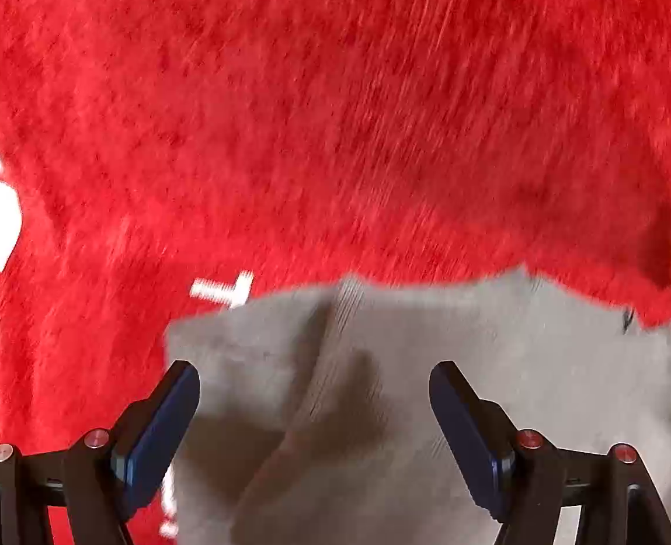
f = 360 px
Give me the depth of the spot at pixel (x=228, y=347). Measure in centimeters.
17.2 centimeters or so.
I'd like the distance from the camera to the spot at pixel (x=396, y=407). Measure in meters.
Roughly 0.178 meters from the viewpoint.
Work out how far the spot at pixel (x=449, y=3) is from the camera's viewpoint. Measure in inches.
3.2 inches from the camera.
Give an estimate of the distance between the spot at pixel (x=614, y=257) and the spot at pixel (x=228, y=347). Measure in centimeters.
Straight line: 22.8 centimeters.
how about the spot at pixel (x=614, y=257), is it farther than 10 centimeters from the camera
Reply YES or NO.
YES
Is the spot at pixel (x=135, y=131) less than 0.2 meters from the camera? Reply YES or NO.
YES
